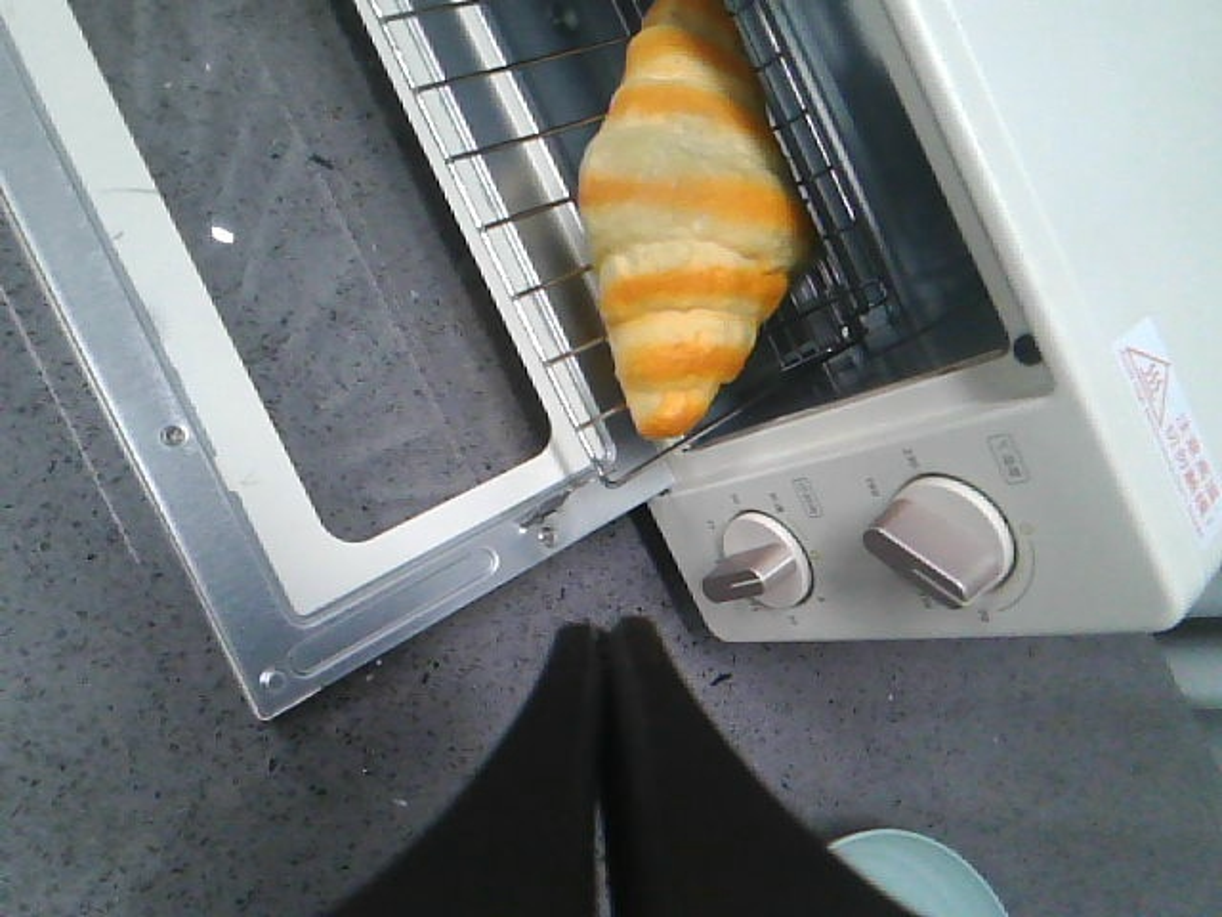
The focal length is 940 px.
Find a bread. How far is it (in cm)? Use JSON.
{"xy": [697, 228], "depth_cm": 28.4}
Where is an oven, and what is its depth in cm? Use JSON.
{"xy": [965, 430], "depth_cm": 24.4}
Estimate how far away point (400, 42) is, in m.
0.329
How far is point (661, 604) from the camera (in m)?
0.391
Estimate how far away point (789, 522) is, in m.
0.303
